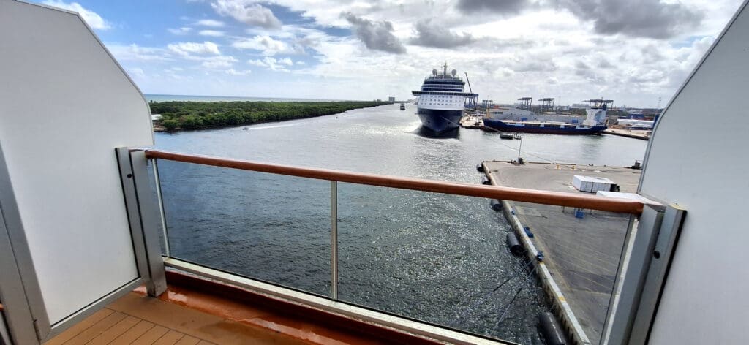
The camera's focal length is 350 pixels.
camera-to-spot at pixel x=668, y=215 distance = 1.7 m.
camera-to-wooden handrail distance = 1.8 m.
the spot at pixel x=704, y=160 distance to camera = 1.7 m.
sensor-to-spot at pixel x=107, y=91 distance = 1.9 m.
spatial distance the wooden handrail at x=411, y=183 to the spot at pixel x=107, y=91 = 1.7 m.
